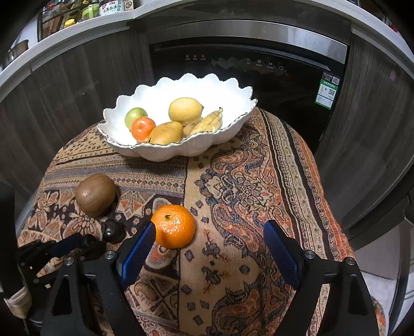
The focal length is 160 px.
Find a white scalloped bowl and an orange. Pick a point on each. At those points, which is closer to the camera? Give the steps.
White scalloped bowl: at (165, 152), depth ≈ 18.7 cm
Orange: at (174, 225), depth ≈ 14.3 cm
Depths: 14.3 < 18.7
Closer: orange
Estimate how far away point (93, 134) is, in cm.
32.4
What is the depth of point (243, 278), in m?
0.134
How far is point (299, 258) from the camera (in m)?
0.067
